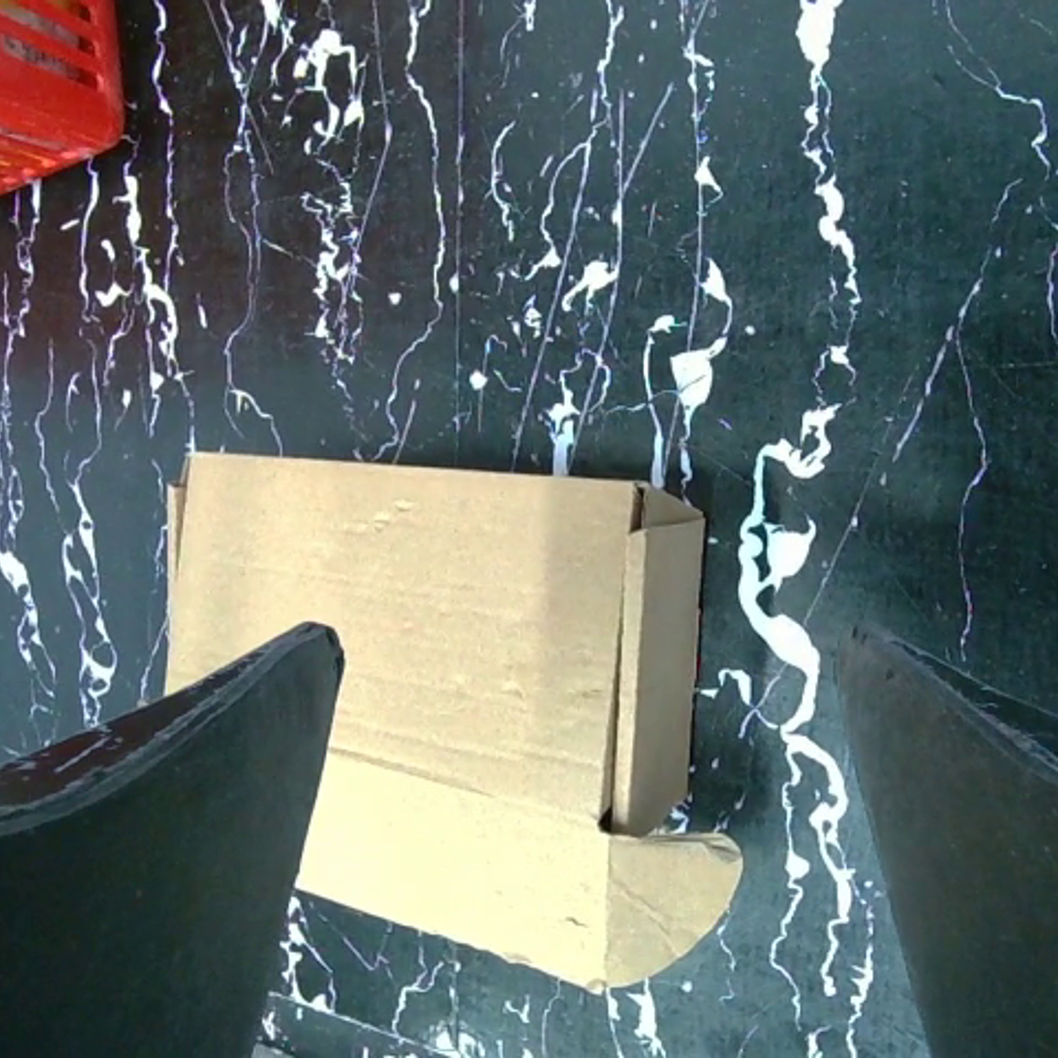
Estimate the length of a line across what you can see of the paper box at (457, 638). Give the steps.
True size ≈ 13.7 cm
Opposite edges: (438, 934), (469, 472)
Size in pixels = √((469 - 438)² + (934 - 472)²) = 463 px
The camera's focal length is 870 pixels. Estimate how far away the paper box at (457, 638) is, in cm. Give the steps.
Depth = focal length · true size / size in pixels = 870 · 13.7 / 463 = 25.7 cm
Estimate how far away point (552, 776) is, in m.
0.23
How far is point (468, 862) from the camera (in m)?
0.25
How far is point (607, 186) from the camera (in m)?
0.28
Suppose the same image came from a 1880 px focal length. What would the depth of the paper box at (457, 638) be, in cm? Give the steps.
Depth = focal length · true size / size in pixels = 1880 · 13.7 / 463 = 55.6 cm
